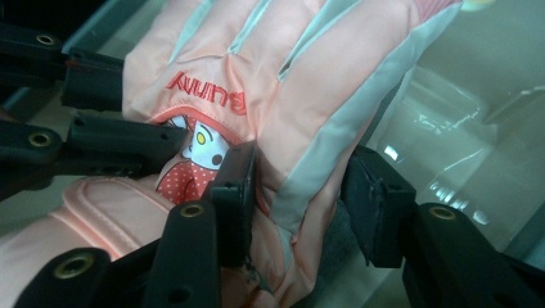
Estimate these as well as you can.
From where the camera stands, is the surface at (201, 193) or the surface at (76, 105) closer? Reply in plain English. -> Should be the surface at (201, 193).
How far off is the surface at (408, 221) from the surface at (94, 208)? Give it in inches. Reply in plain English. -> Best guess: 3.4 inches.
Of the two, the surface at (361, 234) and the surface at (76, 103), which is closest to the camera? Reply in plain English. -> The surface at (361, 234) is in front.
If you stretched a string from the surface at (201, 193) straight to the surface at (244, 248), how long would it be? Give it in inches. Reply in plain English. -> roughly 1.0 inches
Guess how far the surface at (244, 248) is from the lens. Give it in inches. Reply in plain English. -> That's 2.9 inches.
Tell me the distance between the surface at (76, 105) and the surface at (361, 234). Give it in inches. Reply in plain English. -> I get 4.8 inches.
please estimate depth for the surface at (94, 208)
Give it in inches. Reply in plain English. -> Maybe 3.1 inches.
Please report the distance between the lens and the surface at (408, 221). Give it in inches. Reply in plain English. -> Around 2.7 inches.
